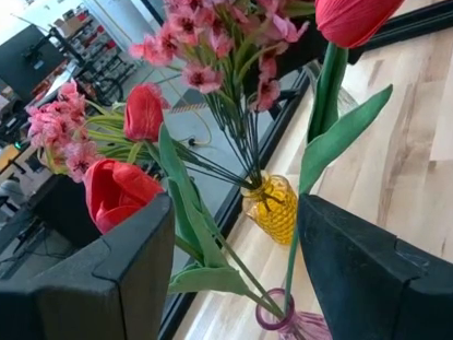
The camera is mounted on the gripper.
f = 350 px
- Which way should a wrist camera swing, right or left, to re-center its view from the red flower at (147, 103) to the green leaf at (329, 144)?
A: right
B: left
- A
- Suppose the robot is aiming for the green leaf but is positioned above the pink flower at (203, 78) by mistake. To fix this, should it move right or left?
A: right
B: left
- A
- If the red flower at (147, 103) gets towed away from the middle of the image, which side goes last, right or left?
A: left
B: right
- B
